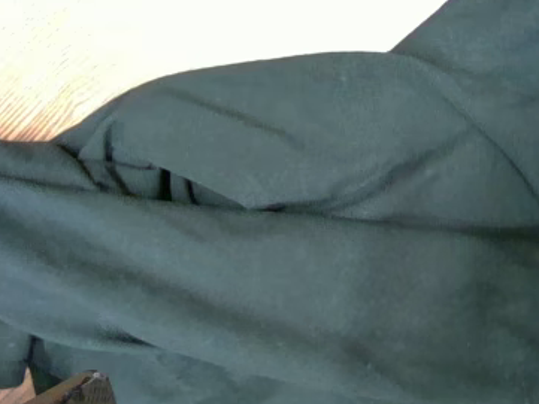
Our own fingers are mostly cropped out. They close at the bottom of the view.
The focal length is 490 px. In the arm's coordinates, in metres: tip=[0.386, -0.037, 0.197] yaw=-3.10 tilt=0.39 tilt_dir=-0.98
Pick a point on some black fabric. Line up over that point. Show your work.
Black fabric: pixel (338, 240)
Where the gripper would land: (401, 249)
Gap right in the image ≈ -0.039 m
Gap up in the image ≈ 0.005 m
Image right, in the arm's axes = (cos(yaw), sin(yaw)) = (cos(-3.10), sin(-3.10)) = (-0.999, -0.042)
Image up, in the arm's axes = (-sin(yaw), cos(yaw)) = (0.042, -0.999)
Move = gap right × image right + gap up × image up = -0.039 × (-0.999, -0.042) + 0.005 × (0.042, -0.999) = (0.039, -0.003) m
Target = tip + move = (0.386, -0.037) + (0.039, -0.003) = (0.425, -0.040) m
Length of the move = √(0.039² + (-0.003)²) = 0.039 m
Lined up already (within 0.02 m)? 0.039 ≥ 0.02, so no
